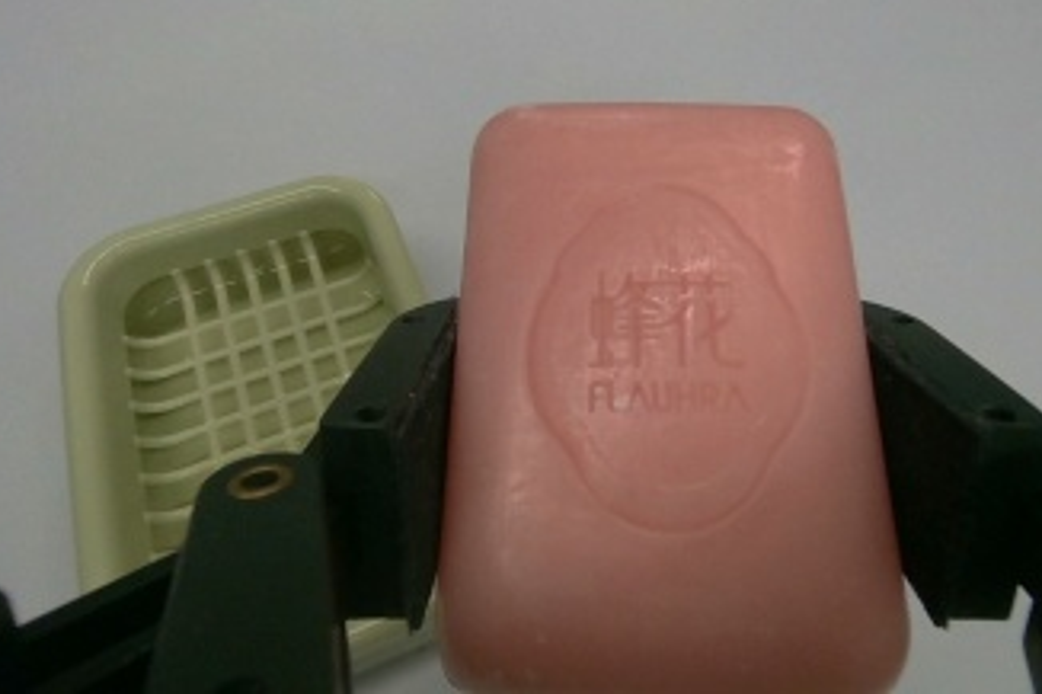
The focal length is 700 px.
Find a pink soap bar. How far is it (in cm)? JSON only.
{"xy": [672, 561], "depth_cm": 7.2}
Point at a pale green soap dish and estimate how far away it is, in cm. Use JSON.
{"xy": [228, 308], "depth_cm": 19.0}
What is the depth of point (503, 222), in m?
0.086
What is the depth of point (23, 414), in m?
0.188
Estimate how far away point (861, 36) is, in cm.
28.6
